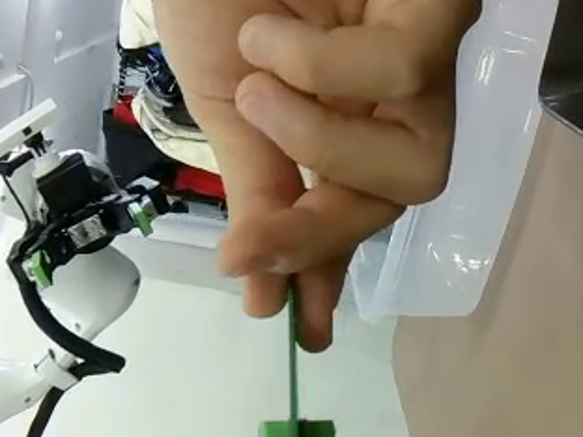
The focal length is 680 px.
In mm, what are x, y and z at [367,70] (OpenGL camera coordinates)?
(19, 39, -171)

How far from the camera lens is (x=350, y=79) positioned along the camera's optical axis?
17.4 centimetres

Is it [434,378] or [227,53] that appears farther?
[434,378]

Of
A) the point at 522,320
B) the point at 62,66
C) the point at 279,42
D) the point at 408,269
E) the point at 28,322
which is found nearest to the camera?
the point at 279,42

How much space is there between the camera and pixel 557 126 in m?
0.491

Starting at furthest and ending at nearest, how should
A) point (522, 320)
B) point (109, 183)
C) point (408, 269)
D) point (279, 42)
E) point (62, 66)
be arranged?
point (62, 66) > point (109, 183) > point (408, 269) > point (522, 320) > point (279, 42)

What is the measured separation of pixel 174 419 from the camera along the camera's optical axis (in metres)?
2.014

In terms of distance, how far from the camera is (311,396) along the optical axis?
1.951 m

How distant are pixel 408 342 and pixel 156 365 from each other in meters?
1.315

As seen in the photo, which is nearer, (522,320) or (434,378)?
(522,320)

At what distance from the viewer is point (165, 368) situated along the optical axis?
6.388 feet

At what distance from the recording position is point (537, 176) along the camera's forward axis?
1.688 ft

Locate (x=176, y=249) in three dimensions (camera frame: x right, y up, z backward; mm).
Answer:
(-351, -92, -2039)

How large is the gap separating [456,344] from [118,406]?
5.268 feet

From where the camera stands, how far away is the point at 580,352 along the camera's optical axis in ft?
1.321

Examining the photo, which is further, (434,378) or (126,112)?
(126,112)

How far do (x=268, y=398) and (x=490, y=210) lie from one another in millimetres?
1563

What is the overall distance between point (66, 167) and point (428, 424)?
0.443 metres

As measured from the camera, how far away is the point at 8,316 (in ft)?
6.202

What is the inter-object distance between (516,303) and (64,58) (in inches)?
195.17

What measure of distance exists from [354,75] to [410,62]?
15 mm

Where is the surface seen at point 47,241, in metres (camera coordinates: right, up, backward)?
(-0.215, -0.018, -0.570)

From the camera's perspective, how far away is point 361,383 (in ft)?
6.406
